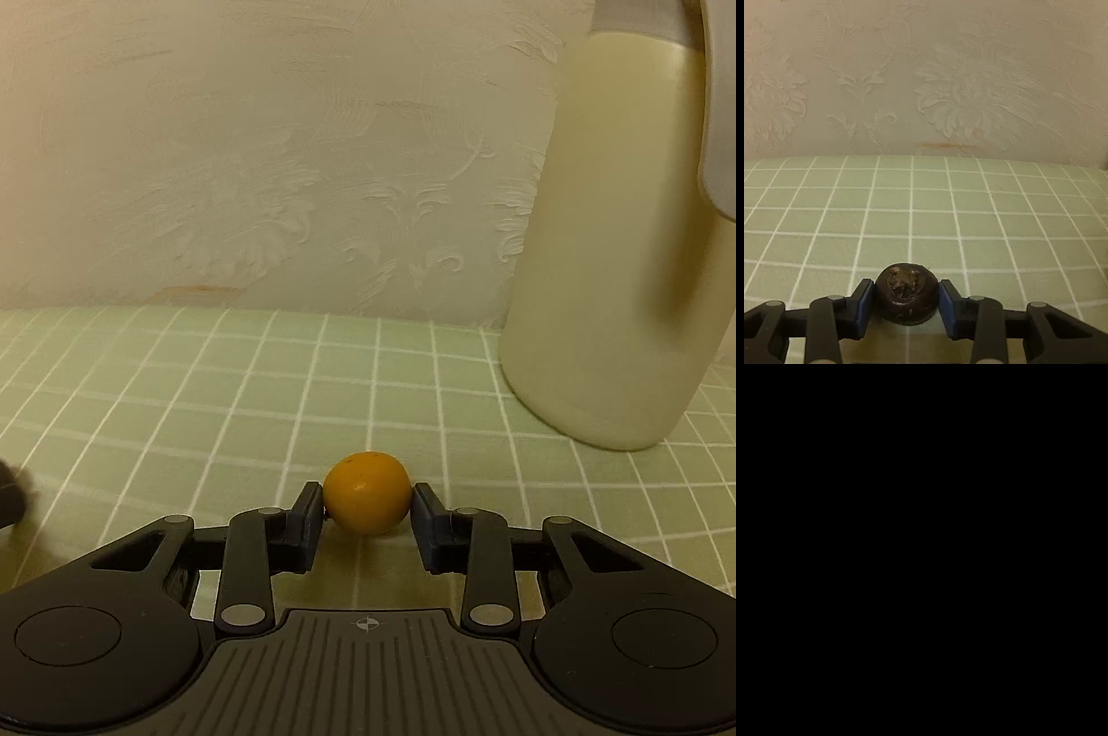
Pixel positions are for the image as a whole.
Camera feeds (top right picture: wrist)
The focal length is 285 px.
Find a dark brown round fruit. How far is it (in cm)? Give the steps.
Pixel: (906, 297)
Edges: (906, 263), (906, 326)
Size in the image = 326 - 263 = 63 px
Physical size ≈ 3.3 cm
Depth = focal length × physical size / size in the image = 285 × 3.3 / 63 = 14.9 cm
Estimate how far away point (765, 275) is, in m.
0.177
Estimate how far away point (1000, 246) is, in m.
0.204
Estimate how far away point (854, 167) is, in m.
0.295
